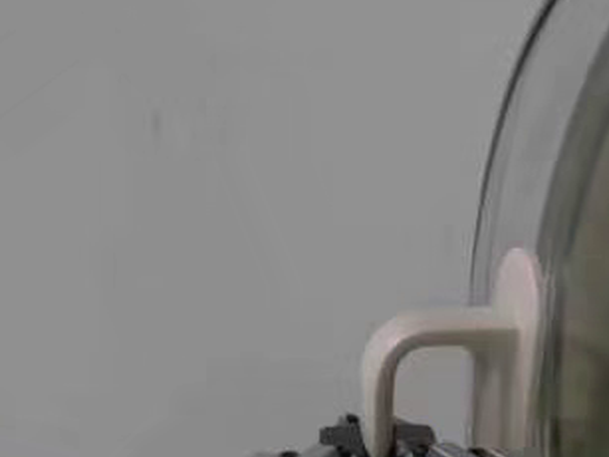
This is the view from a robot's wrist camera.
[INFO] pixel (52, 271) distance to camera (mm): 508
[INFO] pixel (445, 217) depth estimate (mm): 490
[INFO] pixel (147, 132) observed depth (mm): 504
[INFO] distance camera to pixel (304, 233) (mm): 494
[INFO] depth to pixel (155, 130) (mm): 503
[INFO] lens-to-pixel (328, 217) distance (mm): 494
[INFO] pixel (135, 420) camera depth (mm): 501
